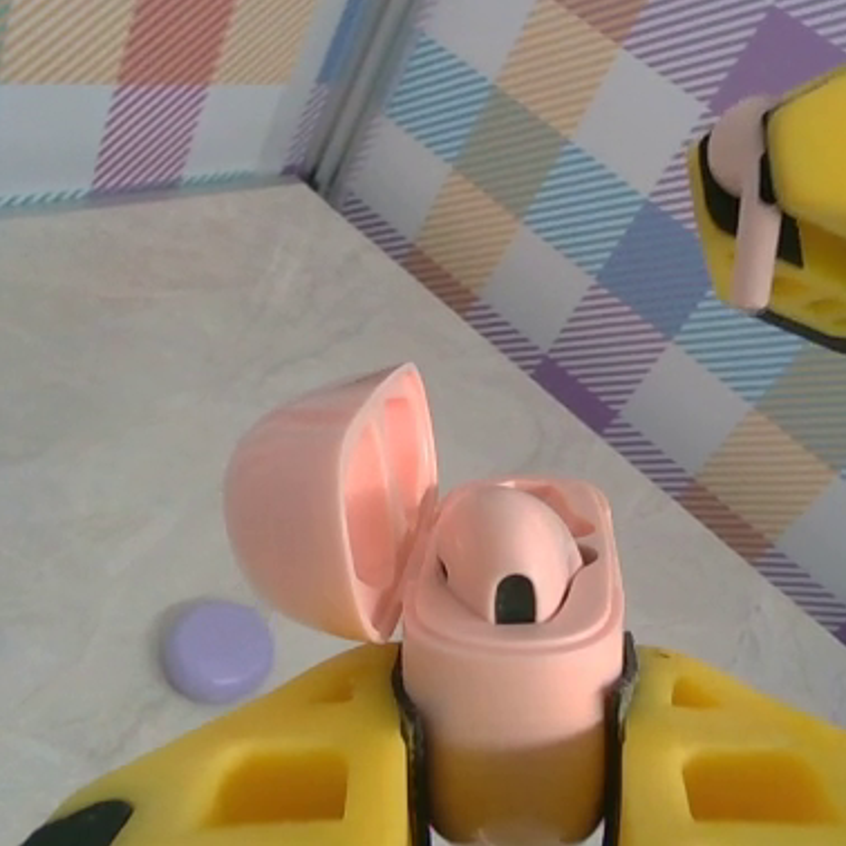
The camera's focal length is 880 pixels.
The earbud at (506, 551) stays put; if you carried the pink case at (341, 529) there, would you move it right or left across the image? right
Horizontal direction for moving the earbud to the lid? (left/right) left
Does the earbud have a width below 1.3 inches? yep
